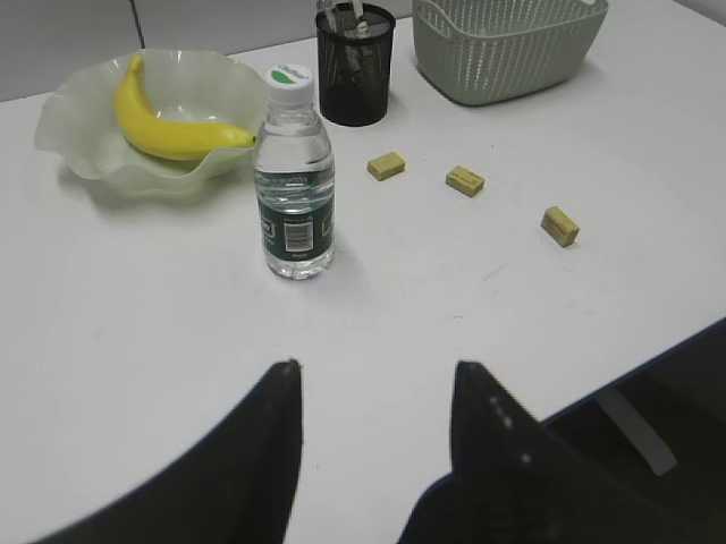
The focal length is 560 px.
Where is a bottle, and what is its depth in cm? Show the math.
Position in the image: (293, 164)
Opposite edges: (255, 172), (334, 172)
Size in pixels = 334 − 255 = 79 px
Physical size ≈ 5.3 cm
Depth = focal length × physical size ÷ size in pixels = 560 × 5.3 ÷ 79 = 37.6 cm
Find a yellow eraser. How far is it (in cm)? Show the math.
Position in the image: (560, 227)
Opposite edges: (546, 212), (574, 240)
Size in pixels = √((574 − 546)² + (240 − 212)²) = 40 px
Physical size ≈ 3.4 cm
Depth = focal length × physical size ÷ size in pixels = 560 × 3.4 ÷ 40 = 47.6 cm
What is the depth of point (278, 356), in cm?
40.1
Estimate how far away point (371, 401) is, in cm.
38.0
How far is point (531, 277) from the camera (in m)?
0.464
